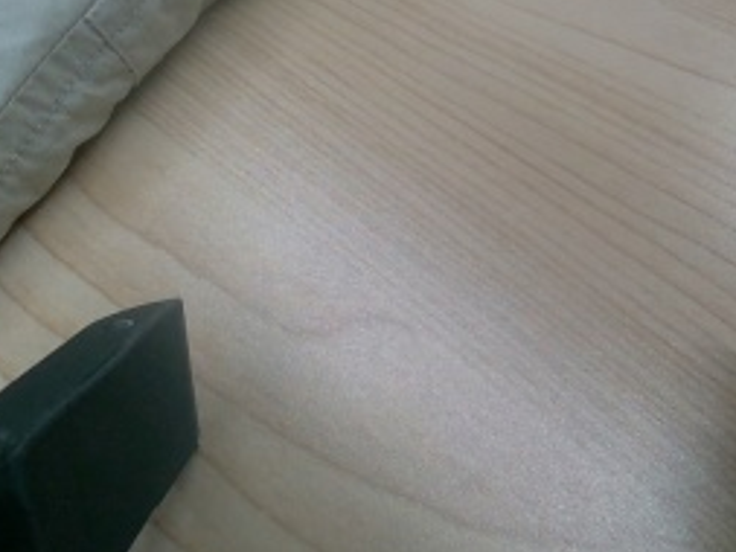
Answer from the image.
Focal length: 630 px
- depth reading for the spot at column 426, row 175: 0.119 m
- depth reading for the spot at column 385, row 509: 0.091 m
- depth reading for the spot at column 478, row 338: 0.103 m
- depth reading for the spot at column 528, row 283: 0.107 m
- depth reading for the spot at column 699, row 405: 0.094 m
- depth reading for the spot at column 592, row 135: 0.121 m
